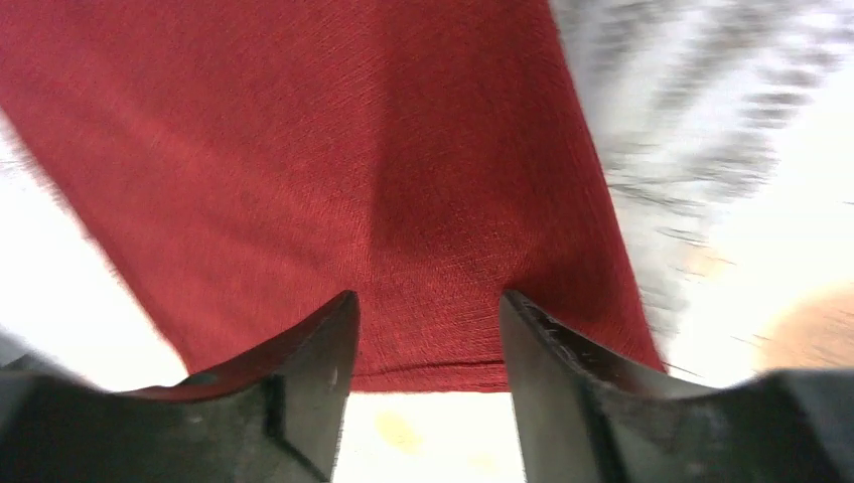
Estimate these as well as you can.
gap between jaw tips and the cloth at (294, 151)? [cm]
7.1
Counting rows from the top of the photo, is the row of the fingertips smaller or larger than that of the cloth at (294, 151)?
larger
